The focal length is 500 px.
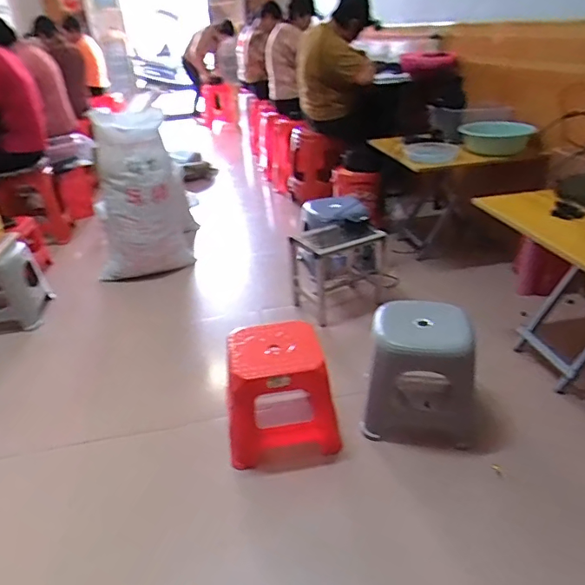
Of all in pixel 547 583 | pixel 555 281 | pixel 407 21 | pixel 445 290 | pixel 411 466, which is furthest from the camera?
pixel 407 21

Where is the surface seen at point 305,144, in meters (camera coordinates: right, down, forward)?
(0.062, -0.730, 2.448)

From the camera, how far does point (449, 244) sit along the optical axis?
6.639 ft

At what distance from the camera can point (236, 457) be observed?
4.066 feet

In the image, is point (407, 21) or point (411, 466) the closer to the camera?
point (411, 466)

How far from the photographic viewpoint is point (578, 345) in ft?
5.559

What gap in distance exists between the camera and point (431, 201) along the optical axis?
7.390ft

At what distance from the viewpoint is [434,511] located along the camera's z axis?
3.444 ft

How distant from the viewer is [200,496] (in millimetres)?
1088

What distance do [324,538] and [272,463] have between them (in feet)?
0.831

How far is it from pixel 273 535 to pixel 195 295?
1.590 m

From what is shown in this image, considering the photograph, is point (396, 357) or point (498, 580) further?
point (396, 357)

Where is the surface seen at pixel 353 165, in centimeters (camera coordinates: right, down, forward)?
(27.0, -56.1, 219.0)

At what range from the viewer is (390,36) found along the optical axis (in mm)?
2247

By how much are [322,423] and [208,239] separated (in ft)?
5.038

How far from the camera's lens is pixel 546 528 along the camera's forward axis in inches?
39.84

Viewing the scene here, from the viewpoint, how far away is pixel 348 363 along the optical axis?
5.809 ft

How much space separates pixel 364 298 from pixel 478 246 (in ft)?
1.719

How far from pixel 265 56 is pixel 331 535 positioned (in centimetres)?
242.2

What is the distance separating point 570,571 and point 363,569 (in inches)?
15.13

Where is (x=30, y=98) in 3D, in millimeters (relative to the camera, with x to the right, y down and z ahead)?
(-1143, -847, 2168)

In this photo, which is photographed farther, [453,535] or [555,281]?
[555,281]

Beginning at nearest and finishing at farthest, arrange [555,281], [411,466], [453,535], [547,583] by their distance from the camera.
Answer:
[547,583], [453,535], [411,466], [555,281]
